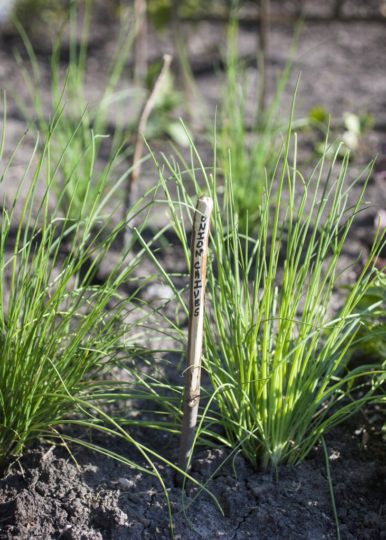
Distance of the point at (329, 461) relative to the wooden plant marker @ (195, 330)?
219mm
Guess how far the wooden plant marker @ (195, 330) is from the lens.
688mm
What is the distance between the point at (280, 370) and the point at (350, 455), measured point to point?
130mm
